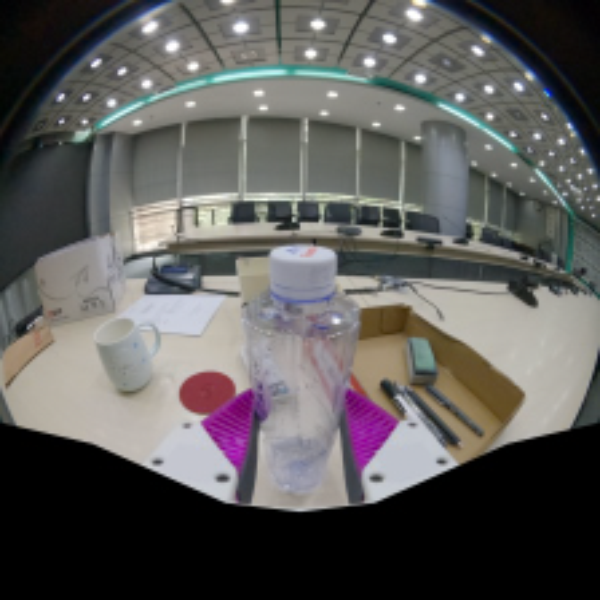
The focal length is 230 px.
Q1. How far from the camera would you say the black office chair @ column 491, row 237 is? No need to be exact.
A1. 2999 mm

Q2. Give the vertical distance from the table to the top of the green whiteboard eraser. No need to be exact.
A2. 38 mm

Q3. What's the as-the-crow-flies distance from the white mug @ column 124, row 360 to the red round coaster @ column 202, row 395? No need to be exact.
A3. 131 mm

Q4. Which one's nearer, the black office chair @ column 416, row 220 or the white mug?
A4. the white mug

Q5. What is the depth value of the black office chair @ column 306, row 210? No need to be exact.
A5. 4767 mm

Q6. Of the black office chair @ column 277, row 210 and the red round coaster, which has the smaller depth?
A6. the red round coaster

